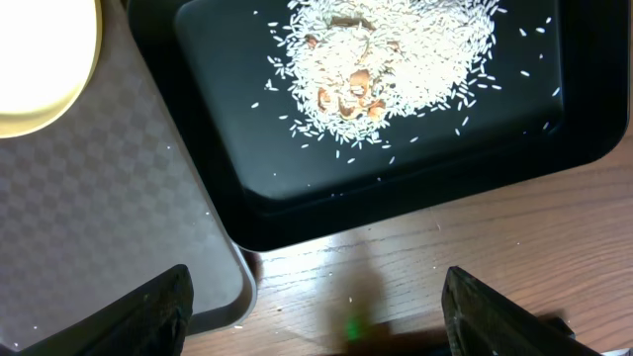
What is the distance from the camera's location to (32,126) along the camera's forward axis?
0.235 meters

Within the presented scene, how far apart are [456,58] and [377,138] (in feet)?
0.254

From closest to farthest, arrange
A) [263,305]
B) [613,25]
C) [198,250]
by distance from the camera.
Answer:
[613,25]
[198,250]
[263,305]

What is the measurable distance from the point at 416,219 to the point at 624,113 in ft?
0.495

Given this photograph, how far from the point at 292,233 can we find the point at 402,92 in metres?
0.132

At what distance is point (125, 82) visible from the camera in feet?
0.767

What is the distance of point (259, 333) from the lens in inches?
12.65

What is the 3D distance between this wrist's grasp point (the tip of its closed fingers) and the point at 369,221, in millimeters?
138

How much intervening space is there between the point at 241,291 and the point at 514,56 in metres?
0.292

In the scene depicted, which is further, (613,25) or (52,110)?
(52,110)

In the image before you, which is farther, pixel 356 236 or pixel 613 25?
pixel 356 236

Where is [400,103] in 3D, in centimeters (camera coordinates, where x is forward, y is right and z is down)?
(23.4, 6.3, -5.3)

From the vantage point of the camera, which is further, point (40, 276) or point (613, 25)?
point (40, 276)

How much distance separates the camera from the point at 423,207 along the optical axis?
0.722 ft

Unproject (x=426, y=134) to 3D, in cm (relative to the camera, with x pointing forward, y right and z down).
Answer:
(24.4, 8.6, -3.2)

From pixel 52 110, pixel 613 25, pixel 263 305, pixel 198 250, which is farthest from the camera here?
pixel 263 305

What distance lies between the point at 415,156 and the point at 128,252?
0.862 feet

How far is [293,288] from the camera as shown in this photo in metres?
0.302

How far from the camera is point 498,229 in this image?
276 mm

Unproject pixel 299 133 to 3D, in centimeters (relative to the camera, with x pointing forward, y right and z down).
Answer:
(24.5, -1.1, -3.3)

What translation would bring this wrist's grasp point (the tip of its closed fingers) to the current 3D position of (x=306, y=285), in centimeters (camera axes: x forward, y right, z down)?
(20.5, -0.7, 6.7)

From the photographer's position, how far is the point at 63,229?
27.9 centimetres

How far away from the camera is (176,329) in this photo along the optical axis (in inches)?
3.77

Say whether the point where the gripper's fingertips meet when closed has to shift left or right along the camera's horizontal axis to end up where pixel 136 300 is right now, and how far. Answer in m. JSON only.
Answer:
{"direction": "left", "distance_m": 0.043}

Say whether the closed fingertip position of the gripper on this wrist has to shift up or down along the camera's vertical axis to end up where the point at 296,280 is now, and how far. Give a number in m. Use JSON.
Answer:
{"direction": "down", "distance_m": 0.062}

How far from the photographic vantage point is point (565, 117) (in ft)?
0.775

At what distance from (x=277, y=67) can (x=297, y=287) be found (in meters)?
0.196
